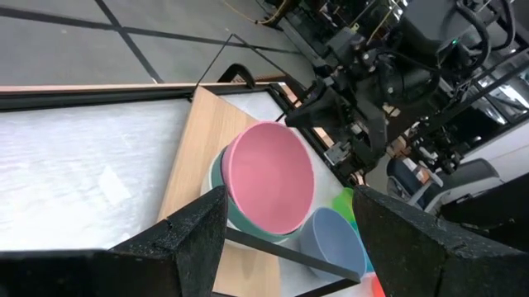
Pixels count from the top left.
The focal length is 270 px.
in-plane offset from the tool axis to the teal bowl located at (240, 219)	Left by 1.6 in / down by 4.7 in.
the teal bowl located at (240, 219) ahead of fingertips along the tool axis	6.3 in.
